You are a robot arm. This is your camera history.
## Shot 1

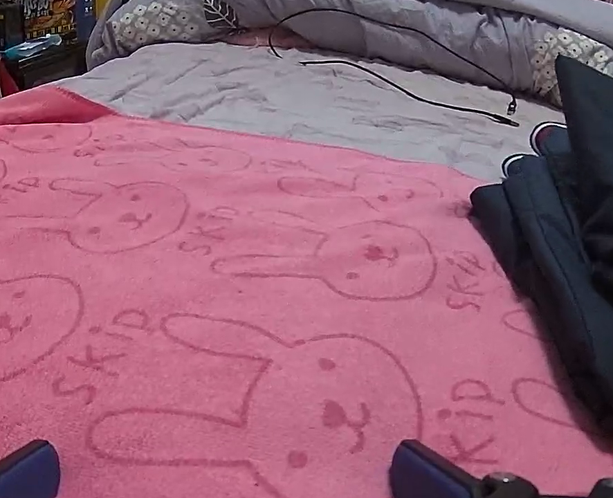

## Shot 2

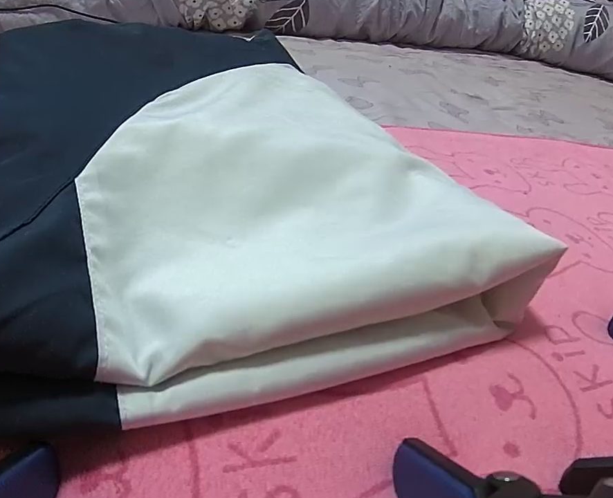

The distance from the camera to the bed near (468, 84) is sixty-six centimetres.
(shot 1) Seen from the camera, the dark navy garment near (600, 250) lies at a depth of twenty-one centimetres.
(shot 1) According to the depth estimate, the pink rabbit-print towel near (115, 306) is twenty centimetres from the camera.
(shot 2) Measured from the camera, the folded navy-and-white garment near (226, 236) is fifteen centimetres away.
